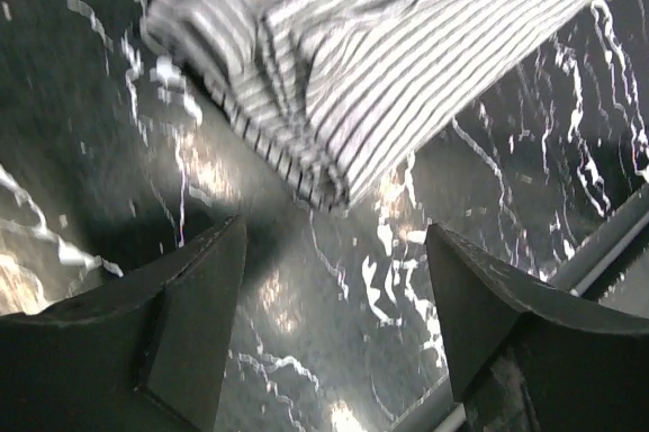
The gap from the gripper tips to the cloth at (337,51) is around 6.7cm.
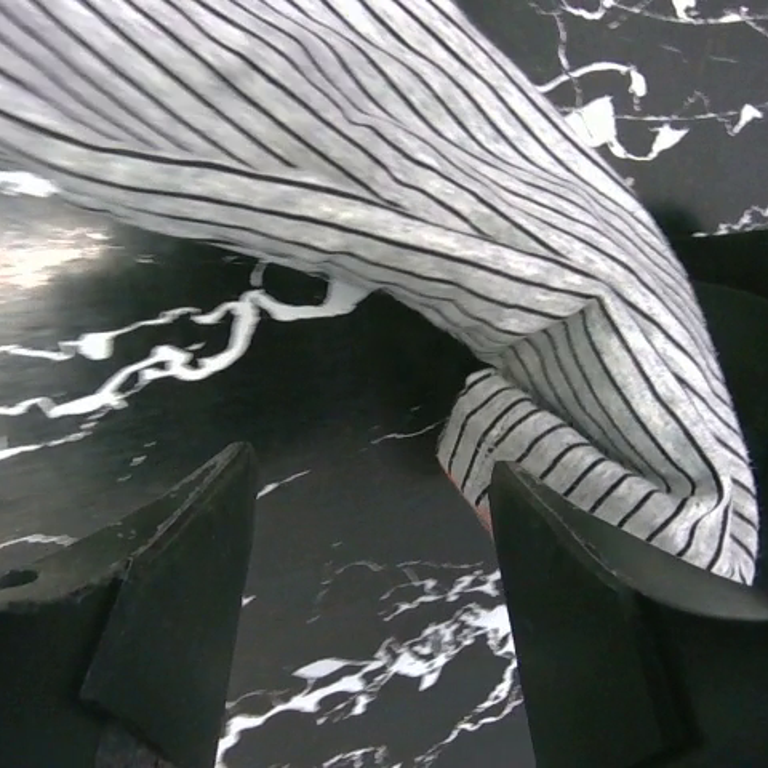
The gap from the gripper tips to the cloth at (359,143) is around 7.5cm.
